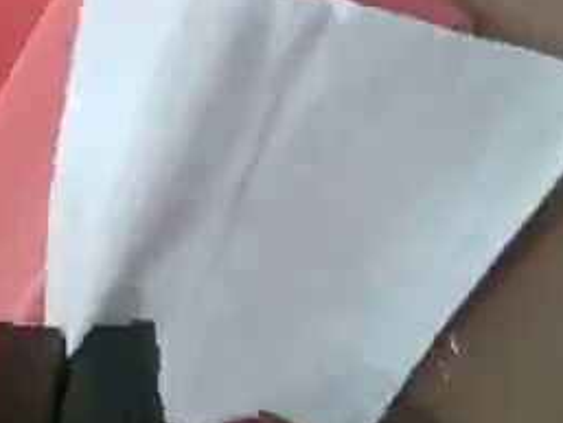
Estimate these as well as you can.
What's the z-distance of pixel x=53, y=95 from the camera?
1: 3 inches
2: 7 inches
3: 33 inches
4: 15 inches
4: 15 inches
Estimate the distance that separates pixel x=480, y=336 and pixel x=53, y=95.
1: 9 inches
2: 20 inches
1: 9 inches
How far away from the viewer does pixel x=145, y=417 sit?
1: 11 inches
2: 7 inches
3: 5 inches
3: 5 inches
